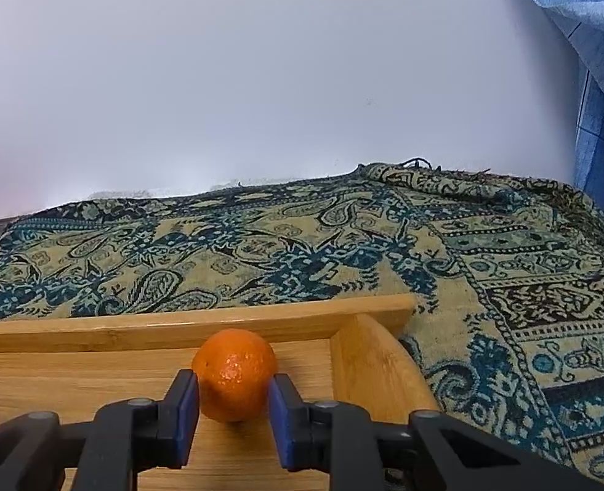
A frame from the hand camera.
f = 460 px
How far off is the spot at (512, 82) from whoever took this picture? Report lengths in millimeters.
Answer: 519 millimeters.
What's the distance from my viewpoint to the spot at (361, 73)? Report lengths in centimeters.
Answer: Estimated at 51.4 centimeters.
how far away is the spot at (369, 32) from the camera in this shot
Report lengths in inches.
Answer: Maybe 19.4 inches.
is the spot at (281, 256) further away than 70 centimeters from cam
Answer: No.
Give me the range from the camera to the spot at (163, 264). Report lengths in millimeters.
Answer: The depth is 330 millimeters.
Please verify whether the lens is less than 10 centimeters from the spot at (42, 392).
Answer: No.
